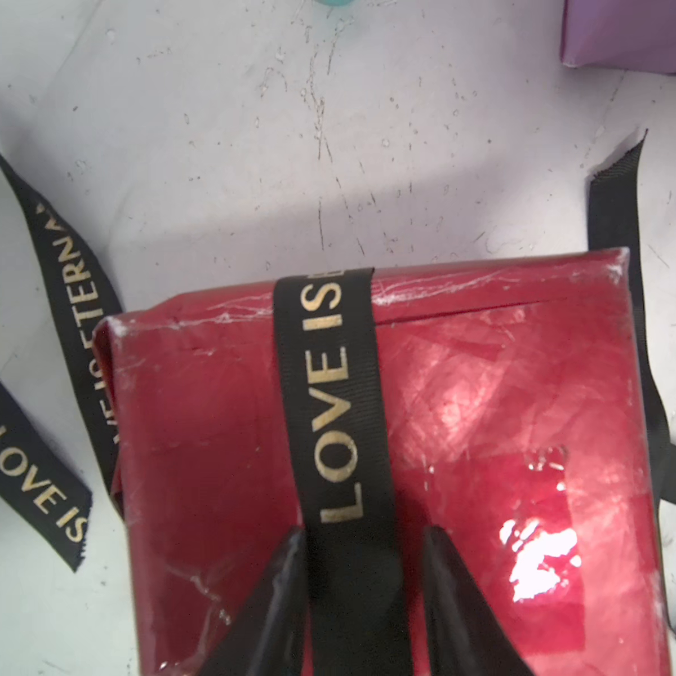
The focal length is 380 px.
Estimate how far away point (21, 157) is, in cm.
16.1
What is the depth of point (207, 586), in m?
0.089
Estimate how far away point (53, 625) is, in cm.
16.0
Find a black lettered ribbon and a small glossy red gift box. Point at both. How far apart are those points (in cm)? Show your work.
Black lettered ribbon: at (325, 332), depth ≈ 9.2 cm
Small glossy red gift box: at (513, 407), depth ≈ 9.3 cm
Offset in the image plane ≈ 4.9 cm
Depth offset = 9.3 − 9.2 = 0.1 cm
Distance = √(offset in the image plane² + depth offset²) = √(4.9² + 0.1²) = 4.9 cm
